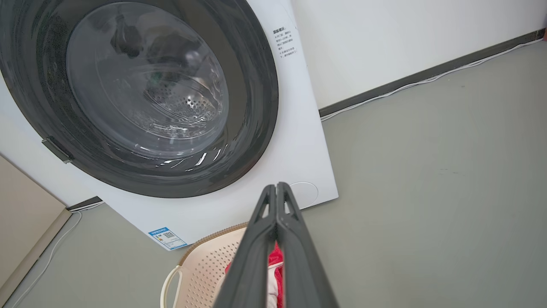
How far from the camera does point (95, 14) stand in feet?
1.000

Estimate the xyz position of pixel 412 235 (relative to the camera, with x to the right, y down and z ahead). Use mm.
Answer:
(305, 176, 448)

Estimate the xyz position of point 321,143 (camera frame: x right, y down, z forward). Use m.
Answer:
(0.113, -0.027, 0.481)

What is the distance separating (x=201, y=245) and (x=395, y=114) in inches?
30.03

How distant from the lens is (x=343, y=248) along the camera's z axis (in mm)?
488

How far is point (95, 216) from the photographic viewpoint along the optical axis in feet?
3.499

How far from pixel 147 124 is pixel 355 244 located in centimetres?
54.1

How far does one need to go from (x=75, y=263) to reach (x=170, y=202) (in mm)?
732

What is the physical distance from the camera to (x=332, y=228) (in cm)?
53.4

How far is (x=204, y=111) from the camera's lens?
442mm

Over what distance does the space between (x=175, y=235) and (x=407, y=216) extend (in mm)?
648

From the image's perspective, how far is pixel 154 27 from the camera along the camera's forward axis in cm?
33.9

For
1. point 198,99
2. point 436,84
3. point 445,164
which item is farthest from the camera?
point 436,84

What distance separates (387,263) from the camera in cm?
42.9

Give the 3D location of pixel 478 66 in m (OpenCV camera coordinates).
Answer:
(0.788, -0.338, 0.755)

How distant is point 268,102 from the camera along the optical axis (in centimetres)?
39.6

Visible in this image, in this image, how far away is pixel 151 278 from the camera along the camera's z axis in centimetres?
65.9

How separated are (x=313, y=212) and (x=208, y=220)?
30.7cm

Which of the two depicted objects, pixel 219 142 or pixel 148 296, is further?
pixel 148 296

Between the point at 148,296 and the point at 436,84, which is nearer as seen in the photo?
the point at 148,296

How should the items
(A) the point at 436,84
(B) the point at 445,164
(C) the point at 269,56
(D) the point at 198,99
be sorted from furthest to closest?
(A) the point at 436,84 > (B) the point at 445,164 > (D) the point at 198,99 > (C) the point at 269,56

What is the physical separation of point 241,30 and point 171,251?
717 millimetres
